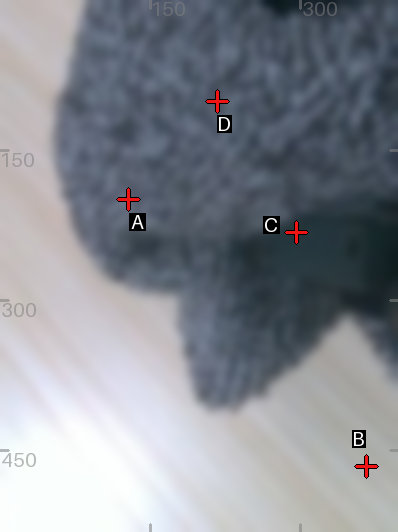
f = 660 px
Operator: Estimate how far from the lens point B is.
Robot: ~15.2 cm
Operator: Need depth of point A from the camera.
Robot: ~8.8 cm
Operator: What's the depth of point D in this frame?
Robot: ~7.5 cm
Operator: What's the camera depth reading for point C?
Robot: ~8.2 cm
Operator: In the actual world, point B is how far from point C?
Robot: ~9.0 cm
